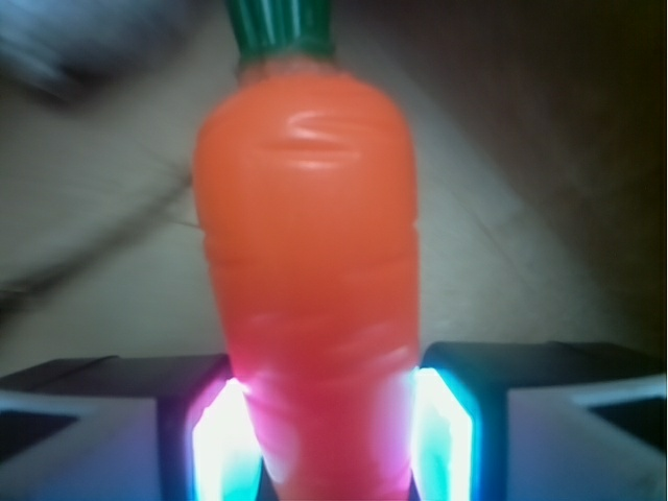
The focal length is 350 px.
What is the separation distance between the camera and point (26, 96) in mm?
79

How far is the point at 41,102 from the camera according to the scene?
3.13 inches

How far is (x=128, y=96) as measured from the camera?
81 mm

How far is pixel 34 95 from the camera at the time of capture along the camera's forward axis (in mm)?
79

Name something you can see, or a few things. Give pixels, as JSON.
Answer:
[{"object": "carrot", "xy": [307, 262]}]

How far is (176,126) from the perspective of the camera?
0.274ft

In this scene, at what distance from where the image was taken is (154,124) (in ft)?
0.272
